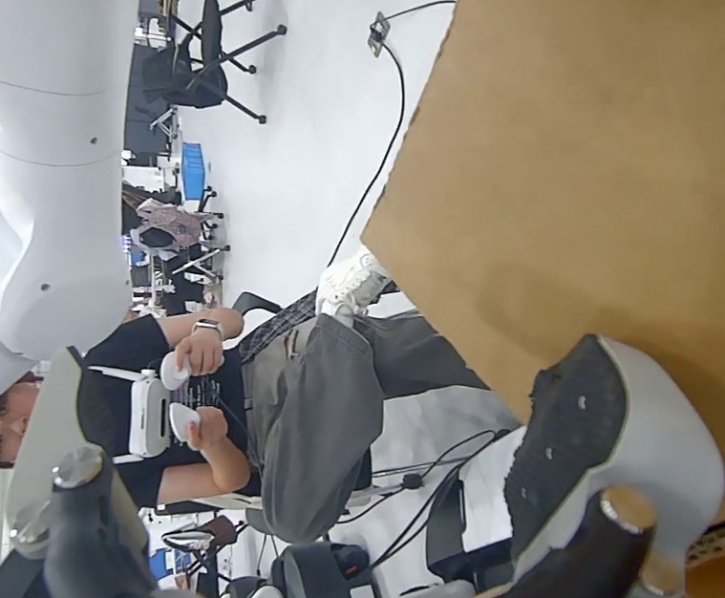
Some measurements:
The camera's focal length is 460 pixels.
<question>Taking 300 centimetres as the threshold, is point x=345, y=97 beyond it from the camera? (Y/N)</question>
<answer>N</answer>
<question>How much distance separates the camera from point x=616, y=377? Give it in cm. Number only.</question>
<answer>8</answer>
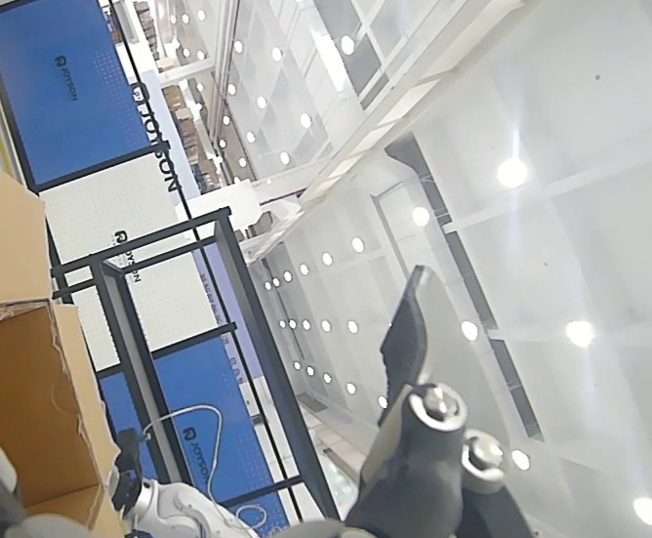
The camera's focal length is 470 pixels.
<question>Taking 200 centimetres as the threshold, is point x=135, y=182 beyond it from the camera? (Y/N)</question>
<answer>Y</answer>
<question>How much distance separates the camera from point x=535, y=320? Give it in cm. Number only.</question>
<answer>533</answer>
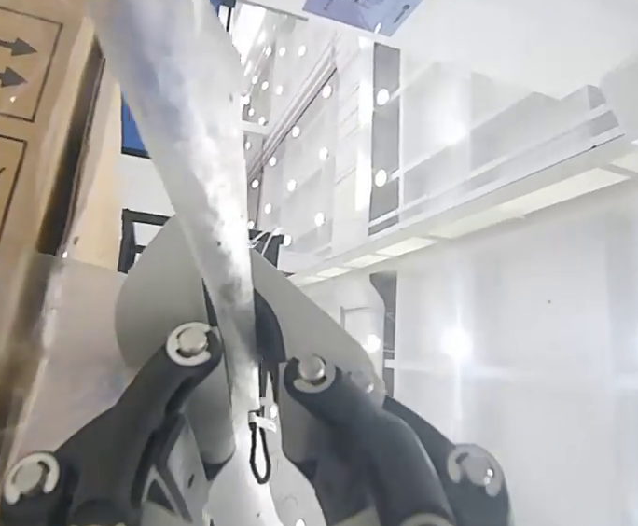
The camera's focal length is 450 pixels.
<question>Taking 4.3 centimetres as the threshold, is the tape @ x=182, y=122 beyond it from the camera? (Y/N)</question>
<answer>Y</answer>
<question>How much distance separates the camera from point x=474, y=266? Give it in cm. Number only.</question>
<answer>522</answer>
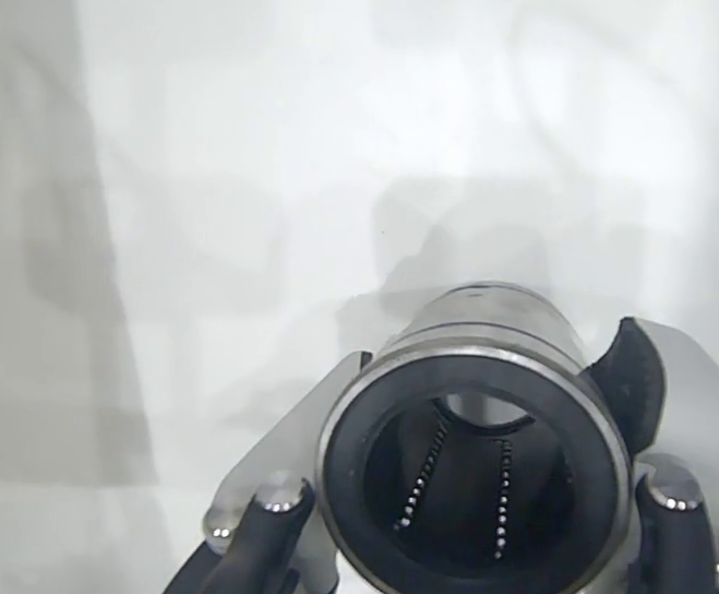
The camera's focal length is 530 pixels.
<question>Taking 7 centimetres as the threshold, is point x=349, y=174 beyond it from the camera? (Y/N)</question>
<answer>Y</answer>
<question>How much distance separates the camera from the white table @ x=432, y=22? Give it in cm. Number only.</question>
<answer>13</answer>
